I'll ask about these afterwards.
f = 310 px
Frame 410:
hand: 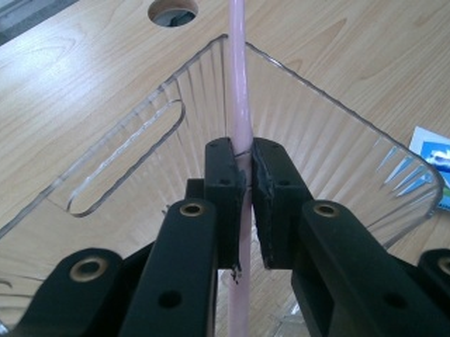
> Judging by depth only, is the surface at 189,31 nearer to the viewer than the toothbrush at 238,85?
no
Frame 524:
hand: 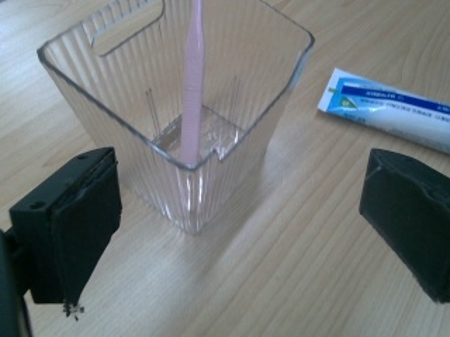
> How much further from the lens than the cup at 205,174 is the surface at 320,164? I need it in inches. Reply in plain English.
4 inches farther.
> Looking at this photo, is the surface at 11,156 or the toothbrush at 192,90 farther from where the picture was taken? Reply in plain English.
That's the surface at 11,156.
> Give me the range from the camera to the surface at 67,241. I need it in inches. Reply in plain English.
The camera is 3 inches from the surface at 67,241.
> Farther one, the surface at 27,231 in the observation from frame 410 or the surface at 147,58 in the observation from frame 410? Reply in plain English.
That would be the surface at 147,58 in the observation from frame 410.
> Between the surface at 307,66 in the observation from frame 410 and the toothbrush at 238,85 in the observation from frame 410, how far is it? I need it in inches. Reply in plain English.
About 7 inches, straight-line.
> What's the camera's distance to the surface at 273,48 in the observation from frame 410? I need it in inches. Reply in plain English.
Approximately 11 inches.
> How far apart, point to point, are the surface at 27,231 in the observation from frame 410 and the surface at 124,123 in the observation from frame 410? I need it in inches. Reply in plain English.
Somewhere around 4 inches.
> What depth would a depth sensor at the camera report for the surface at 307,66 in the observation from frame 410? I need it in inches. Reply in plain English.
It's 10 inches away.
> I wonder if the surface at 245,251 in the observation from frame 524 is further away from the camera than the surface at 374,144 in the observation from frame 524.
no
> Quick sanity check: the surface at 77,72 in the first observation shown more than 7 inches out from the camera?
yes
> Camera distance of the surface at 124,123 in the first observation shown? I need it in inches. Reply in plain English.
The depth is 9 inches.
